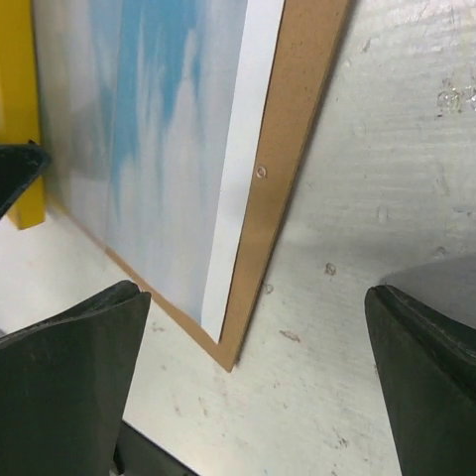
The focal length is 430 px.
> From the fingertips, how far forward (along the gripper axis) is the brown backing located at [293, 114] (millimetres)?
Roughly 42 millimetres ahead of the tips.
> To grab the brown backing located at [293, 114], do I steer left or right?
My answer: right.
